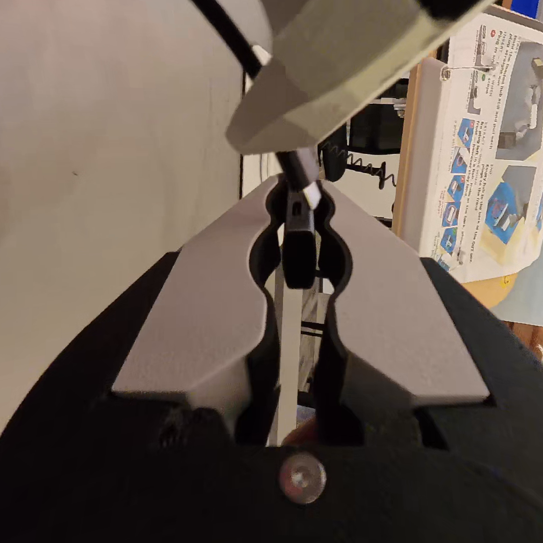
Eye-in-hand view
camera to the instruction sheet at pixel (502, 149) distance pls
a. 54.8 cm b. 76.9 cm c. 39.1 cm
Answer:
c
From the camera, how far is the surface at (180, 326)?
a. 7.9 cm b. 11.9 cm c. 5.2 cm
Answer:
a
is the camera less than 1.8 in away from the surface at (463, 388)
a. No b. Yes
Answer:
a
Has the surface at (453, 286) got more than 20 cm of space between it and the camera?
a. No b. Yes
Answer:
a
